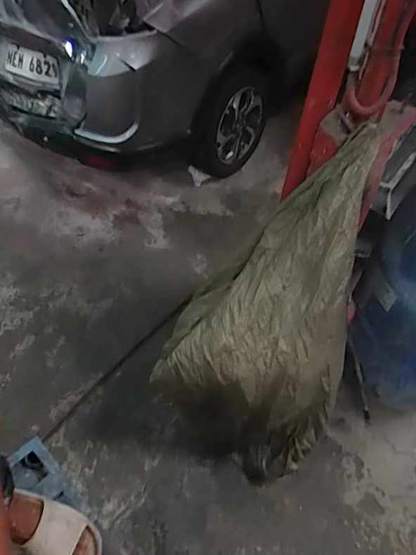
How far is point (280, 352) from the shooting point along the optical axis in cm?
113.2

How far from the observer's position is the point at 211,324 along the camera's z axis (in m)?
1.191

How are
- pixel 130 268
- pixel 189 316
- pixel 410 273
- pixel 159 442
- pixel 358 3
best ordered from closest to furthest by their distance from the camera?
1. pixel 358 3
2. pixel 410 273
3. pixel 189 316
4. pixel 159 442
5. pixel 130 268

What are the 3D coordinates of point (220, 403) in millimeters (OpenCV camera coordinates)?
(37, 381, 1262)

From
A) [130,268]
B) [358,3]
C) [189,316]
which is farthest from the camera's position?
[130,268]

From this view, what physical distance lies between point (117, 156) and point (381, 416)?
58.79 inches

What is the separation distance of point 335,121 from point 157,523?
1.329m

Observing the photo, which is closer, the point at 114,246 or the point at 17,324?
the point at 17,324

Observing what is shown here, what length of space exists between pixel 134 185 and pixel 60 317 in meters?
0.883

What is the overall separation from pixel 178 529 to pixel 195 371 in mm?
581

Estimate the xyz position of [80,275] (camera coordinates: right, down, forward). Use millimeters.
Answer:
(-615, -8, 2017)

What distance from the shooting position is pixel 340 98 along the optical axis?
110.8 centimetres

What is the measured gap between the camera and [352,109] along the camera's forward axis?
1.062 m

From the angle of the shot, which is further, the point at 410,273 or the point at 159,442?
the point at 159,442

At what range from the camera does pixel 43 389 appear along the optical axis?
1.637m

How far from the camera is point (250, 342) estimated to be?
45.06 inches

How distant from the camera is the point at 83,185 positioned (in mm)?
2420

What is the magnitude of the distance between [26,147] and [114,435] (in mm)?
1903

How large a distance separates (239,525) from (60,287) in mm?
1264

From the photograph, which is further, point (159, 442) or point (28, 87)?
point (28, 87)

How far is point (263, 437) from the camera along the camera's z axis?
1275 millimetres

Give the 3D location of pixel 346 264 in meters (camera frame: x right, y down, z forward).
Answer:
(0.371, -0.035, 1.125)

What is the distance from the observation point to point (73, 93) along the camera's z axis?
1879 millimetres
